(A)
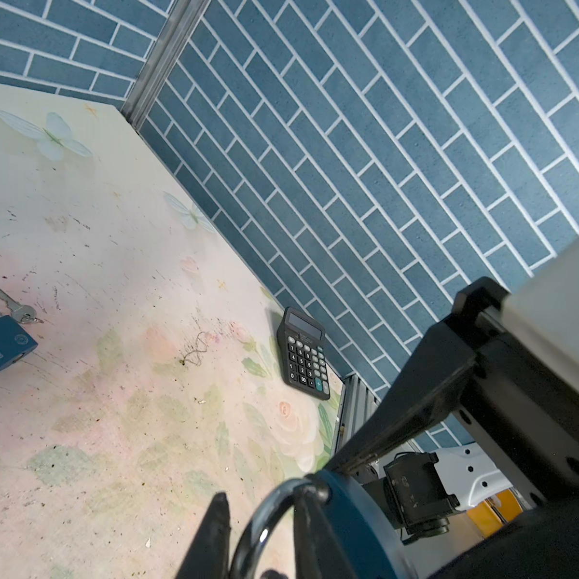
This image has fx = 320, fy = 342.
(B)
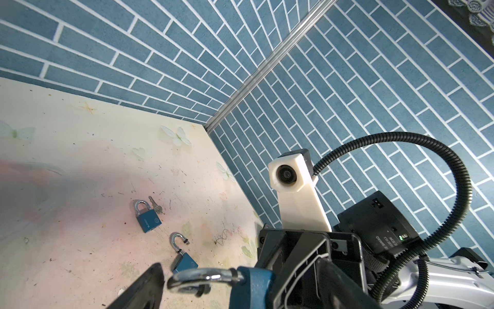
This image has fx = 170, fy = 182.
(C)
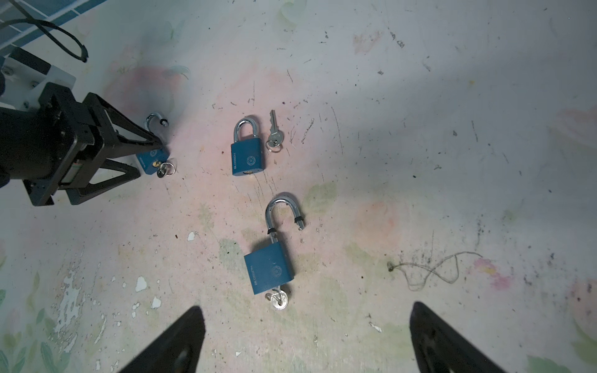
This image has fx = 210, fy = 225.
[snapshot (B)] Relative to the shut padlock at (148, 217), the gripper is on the right.
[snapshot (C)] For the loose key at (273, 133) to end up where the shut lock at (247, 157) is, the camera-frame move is 3 centimetres to the left, 3 centimetres down and 1 centimetre back.
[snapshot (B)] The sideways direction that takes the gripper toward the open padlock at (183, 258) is left.
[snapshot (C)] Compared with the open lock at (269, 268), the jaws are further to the right in the image.
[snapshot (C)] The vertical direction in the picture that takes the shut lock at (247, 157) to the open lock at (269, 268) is down.
